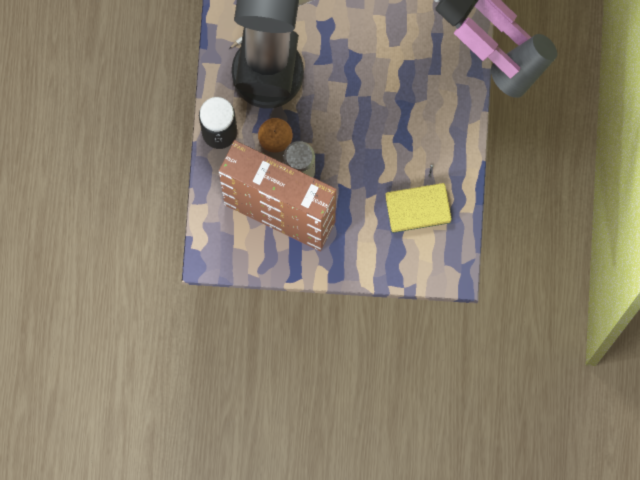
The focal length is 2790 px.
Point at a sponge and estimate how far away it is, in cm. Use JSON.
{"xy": [418, 207], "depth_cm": 483.0}
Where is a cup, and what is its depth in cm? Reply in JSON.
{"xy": [529, 64], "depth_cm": 451.3}
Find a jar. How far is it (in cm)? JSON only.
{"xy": [218, 123], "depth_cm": 472.6}
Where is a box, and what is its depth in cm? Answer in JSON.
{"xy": [278, 195], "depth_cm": 454.9}
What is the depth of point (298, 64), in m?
4.865
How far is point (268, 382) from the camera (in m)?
5.468
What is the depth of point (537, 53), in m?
4.499
